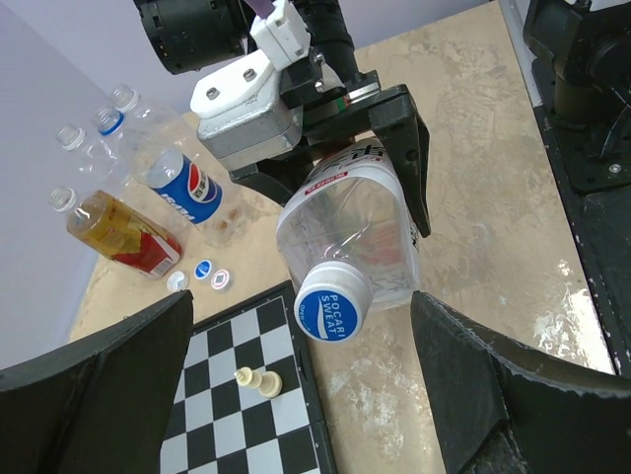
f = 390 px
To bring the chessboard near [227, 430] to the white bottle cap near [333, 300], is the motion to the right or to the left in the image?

Right.

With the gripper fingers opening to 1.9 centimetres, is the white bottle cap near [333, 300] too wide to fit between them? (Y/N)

Y.

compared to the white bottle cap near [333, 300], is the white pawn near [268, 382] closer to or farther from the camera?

Farther.

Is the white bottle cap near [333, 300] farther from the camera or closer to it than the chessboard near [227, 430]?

Closer.

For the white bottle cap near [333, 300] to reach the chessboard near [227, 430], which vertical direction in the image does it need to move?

Down.

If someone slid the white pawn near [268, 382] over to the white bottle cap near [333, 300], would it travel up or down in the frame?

Up.

